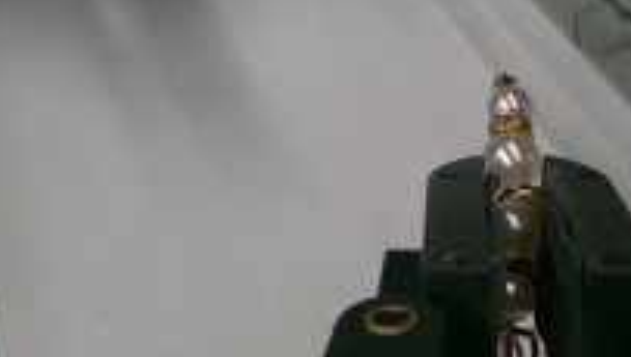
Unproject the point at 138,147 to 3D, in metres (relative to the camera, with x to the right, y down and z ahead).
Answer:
(-0.056, -0.010, 0.236)

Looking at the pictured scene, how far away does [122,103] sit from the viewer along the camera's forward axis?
0.814 ft

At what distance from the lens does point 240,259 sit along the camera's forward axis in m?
0.201

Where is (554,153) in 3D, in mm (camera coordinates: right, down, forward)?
(66, -7, 179)

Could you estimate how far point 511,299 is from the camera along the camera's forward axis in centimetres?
8.6

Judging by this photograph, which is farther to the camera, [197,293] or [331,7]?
[331,7]

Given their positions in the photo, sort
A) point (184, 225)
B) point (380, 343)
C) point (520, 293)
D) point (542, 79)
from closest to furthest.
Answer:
point (380, 343)
point (520, 293)
point (542, 79)
point (184, 225)

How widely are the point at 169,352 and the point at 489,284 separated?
14.2 cm

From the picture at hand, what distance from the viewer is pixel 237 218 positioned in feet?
0.683

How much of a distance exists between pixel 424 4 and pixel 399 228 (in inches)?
3.13

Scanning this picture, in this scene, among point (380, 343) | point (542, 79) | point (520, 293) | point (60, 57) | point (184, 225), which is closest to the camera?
point (380, 343)

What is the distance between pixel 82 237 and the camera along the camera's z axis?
22.7cm

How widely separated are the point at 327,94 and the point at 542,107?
0.068 meters

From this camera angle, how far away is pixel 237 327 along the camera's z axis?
192 mm

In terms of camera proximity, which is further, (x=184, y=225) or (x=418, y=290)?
(x=184, y=225)

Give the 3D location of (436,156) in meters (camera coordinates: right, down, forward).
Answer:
(0.035, -0.006, 0.192)

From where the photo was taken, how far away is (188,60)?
0.246 metres

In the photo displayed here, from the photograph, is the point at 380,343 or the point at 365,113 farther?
the point at 365,113

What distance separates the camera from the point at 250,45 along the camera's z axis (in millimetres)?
239

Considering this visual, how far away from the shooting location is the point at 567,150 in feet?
0.582

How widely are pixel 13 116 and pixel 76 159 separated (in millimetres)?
39

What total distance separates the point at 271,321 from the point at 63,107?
12.1 cm

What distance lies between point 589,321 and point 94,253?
0.593 feet
